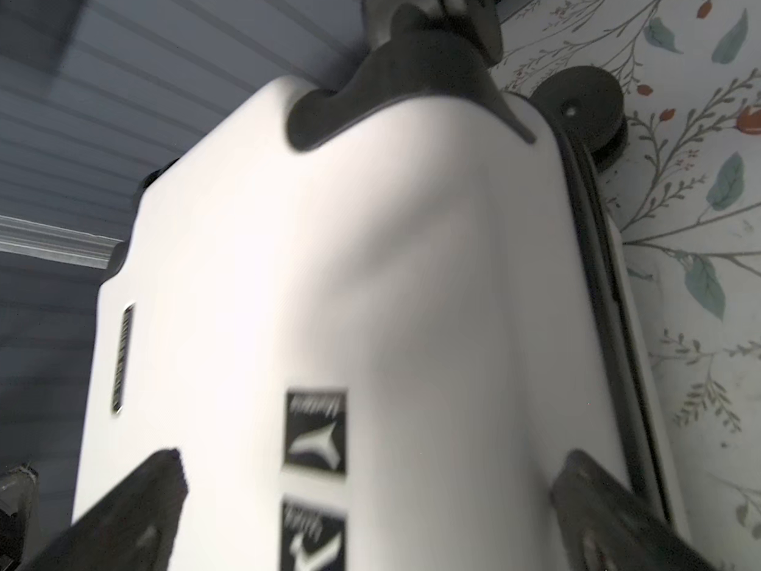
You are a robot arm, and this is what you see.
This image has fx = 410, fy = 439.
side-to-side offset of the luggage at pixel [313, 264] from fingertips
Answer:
left: 1.8 cm
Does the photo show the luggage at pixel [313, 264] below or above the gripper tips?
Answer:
above
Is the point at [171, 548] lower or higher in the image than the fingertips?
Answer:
lower
